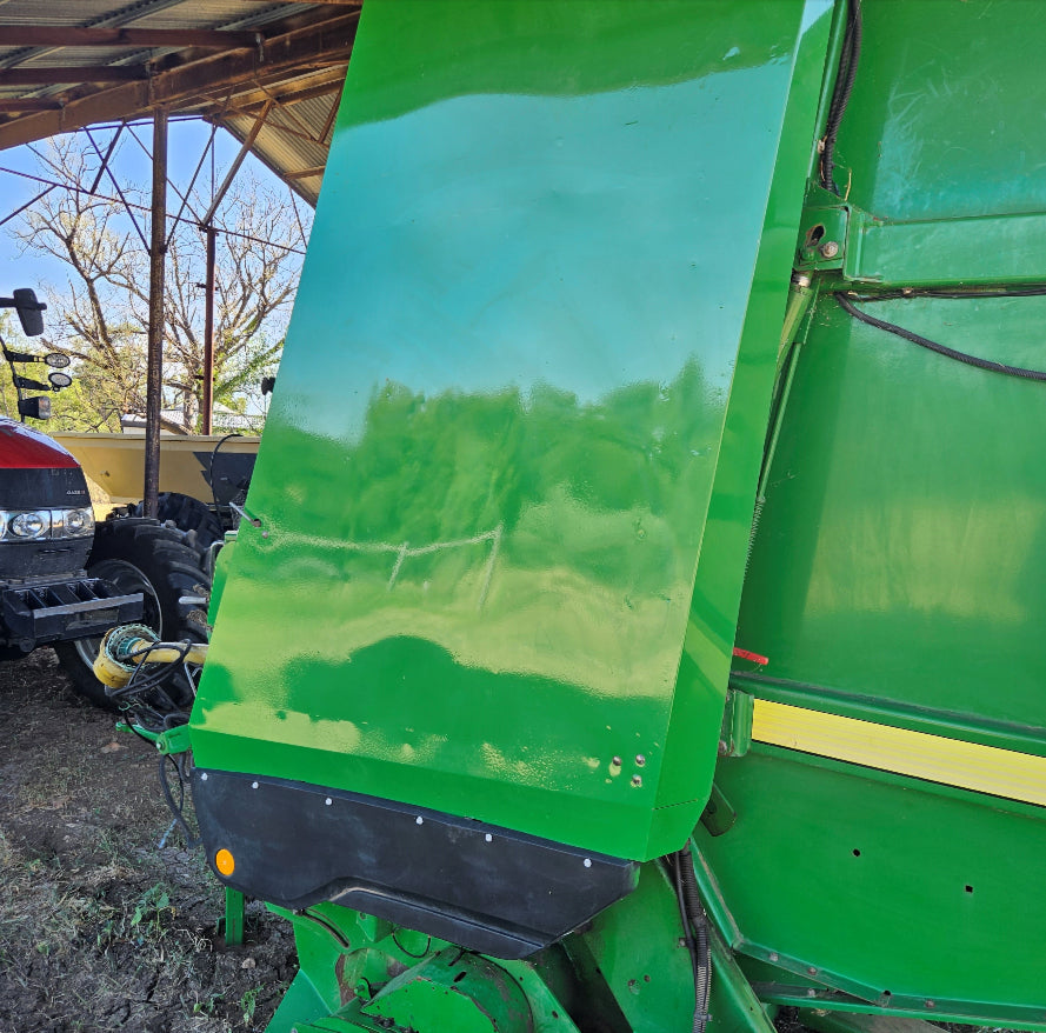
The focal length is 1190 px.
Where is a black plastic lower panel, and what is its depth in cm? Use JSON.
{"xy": [401, 865], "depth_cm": 304.9}
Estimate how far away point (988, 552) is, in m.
2.908
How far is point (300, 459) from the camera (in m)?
3.123
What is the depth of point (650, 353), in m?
2.886
